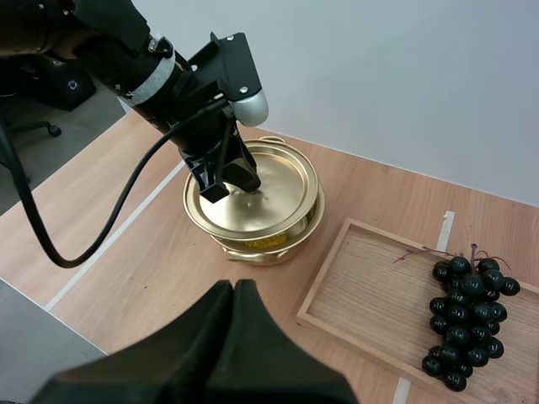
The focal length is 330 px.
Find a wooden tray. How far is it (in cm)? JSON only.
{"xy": [367, 300], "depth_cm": 39.9}
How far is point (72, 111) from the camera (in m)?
1.966
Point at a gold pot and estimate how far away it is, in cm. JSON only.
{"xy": [261, 226], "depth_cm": 37.4}
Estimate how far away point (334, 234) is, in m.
0.474
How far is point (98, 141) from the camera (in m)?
0.661
